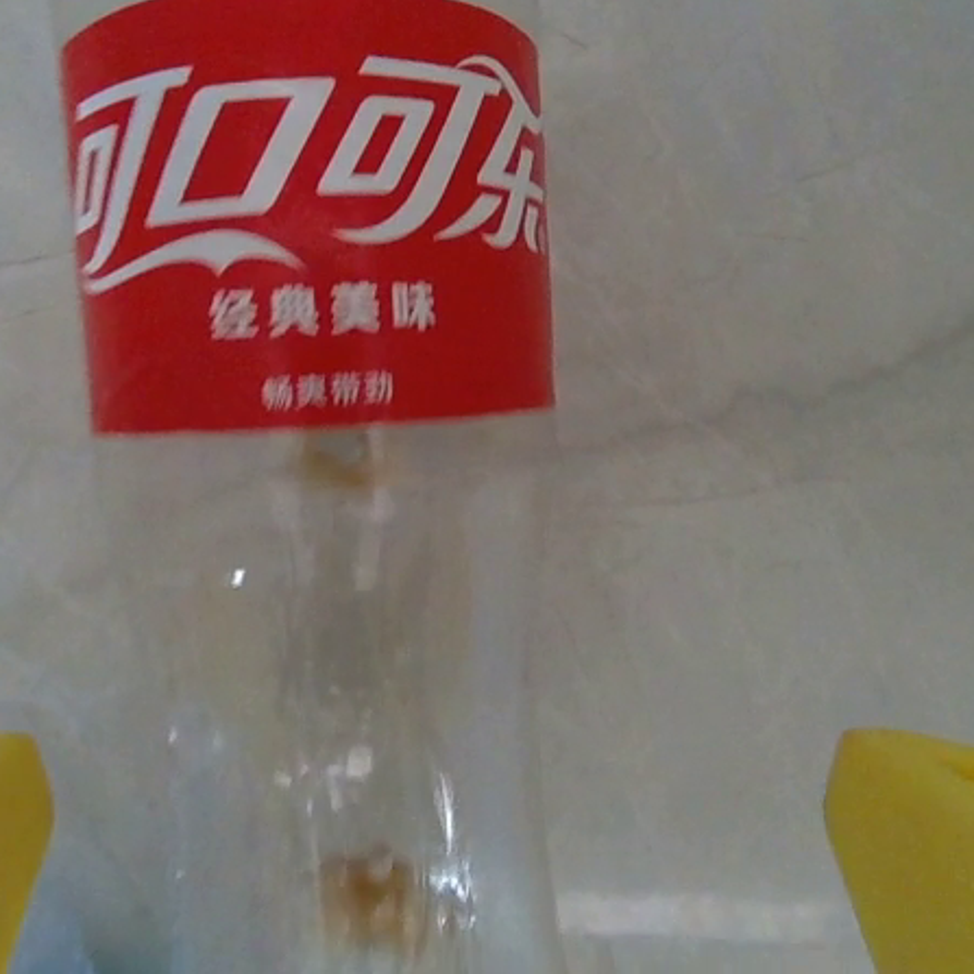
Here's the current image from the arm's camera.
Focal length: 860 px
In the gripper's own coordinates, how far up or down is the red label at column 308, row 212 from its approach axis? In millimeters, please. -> Move the gripper 57 millimeters up.
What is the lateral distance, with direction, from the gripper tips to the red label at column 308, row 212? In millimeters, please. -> Looks like 13 millimeters left.
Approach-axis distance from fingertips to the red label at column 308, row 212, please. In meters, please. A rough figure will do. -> Approx. 0.02 meters.
